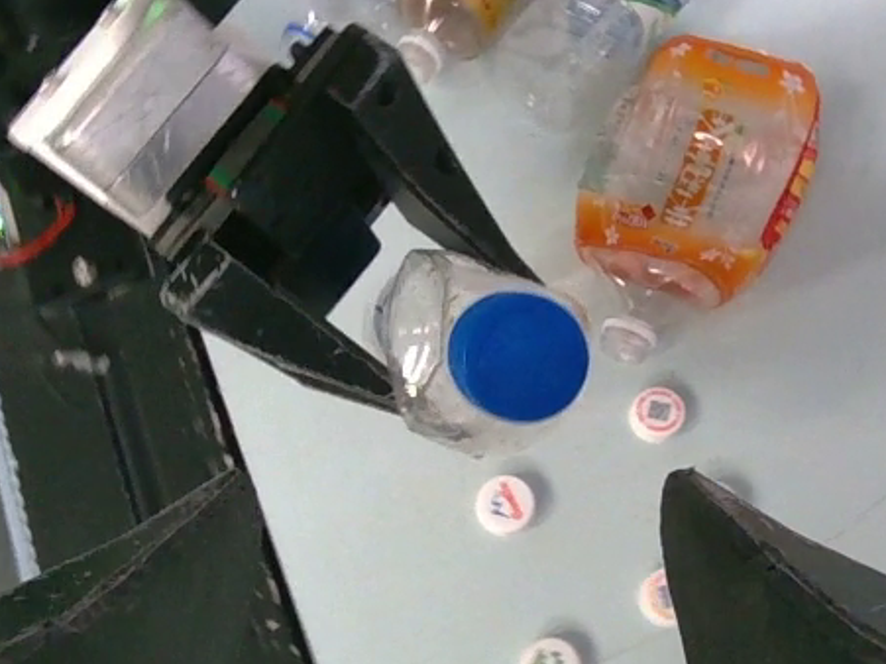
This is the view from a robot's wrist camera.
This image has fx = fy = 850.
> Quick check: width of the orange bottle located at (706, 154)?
roughly 11.4 centimeters
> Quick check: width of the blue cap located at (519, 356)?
roughly 3.2 centimeters
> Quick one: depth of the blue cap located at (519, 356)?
roughly 18.9 centimeters
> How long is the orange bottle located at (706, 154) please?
roughly 18.5 centimeters
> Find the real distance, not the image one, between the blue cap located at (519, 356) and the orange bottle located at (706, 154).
roughly 33.8 centimeters
